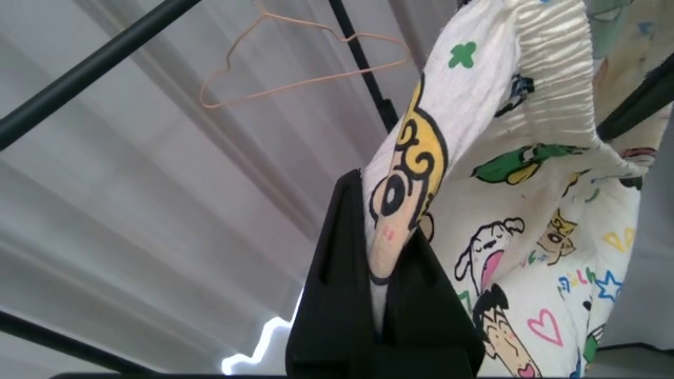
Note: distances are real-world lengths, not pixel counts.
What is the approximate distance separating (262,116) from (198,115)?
0.196 meters

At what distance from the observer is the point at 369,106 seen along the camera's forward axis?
130.9 cm

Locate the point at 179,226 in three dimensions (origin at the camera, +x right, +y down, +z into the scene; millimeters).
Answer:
(-465, 102, 1030)

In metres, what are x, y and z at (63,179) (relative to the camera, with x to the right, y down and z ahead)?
(-0.656, -0.035, 0.821)

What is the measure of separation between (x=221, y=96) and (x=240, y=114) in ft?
0.251

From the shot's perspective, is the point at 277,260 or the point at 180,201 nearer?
the point at 180,201

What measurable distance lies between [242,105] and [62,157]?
0.468 m

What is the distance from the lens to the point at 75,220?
86.5cm

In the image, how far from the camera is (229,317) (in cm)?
124.9

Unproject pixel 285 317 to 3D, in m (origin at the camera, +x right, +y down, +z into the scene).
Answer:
(-0.190, 0.502, 1.375)

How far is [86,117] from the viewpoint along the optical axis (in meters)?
0.805

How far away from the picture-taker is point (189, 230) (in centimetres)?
104.9

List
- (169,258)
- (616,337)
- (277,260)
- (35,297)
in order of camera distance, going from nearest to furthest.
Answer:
(616,337) < (35,297) < (169,258) < (277,260)

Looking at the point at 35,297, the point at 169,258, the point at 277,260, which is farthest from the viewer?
the point at 277,260

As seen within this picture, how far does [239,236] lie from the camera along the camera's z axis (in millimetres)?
1161

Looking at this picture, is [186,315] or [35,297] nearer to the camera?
[35,297]

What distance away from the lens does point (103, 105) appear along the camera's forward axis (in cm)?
81.7

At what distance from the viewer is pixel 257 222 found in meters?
1.183

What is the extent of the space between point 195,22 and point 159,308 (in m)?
0.861

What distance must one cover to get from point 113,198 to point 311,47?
734mm

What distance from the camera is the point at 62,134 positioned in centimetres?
78.9

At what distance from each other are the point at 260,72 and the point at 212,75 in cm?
14.6

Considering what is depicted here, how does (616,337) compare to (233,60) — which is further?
(233,60)
